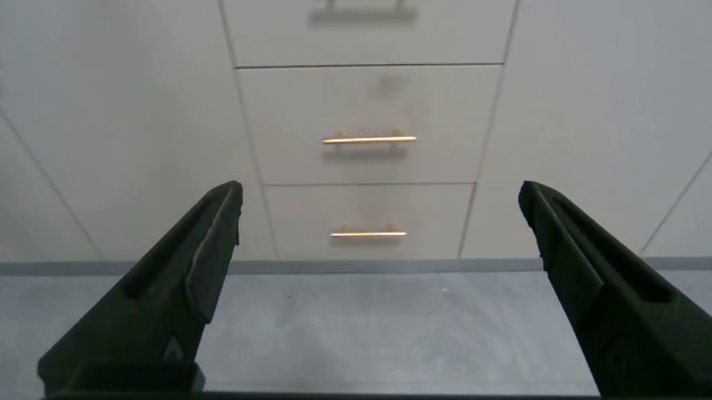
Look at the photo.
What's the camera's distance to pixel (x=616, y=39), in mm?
531mm
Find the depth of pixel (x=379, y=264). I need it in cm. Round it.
93cm
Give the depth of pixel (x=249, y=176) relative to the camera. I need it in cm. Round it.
71cm
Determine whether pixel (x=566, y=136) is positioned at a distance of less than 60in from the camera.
Yes
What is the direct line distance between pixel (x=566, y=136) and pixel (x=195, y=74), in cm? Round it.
62cm
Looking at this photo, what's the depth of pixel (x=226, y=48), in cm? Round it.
54cm
